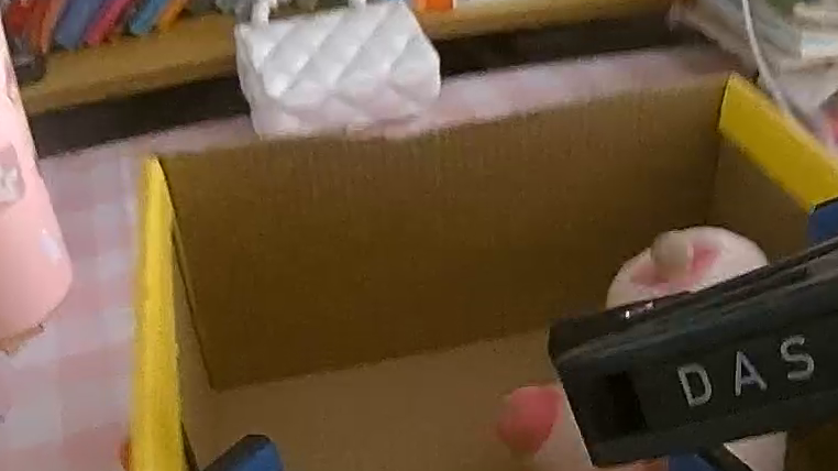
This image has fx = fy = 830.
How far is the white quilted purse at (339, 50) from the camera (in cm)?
54.6
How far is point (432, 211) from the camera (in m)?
0.320
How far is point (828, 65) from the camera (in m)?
0.510
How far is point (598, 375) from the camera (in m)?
0.123
